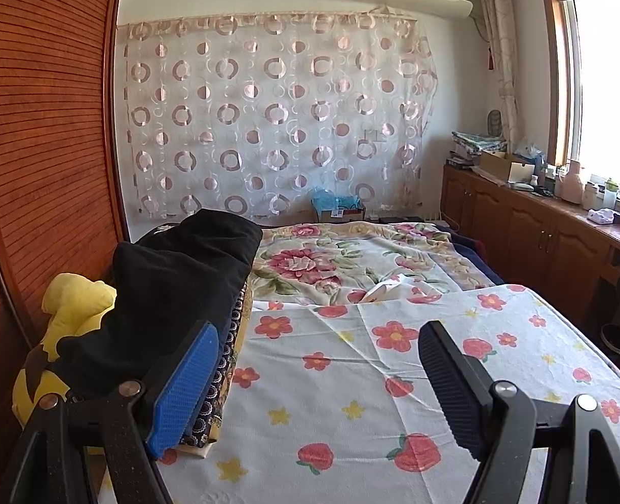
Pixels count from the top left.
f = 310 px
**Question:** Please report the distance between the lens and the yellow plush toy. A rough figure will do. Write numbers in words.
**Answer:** four hundred twenty-eight millimetres

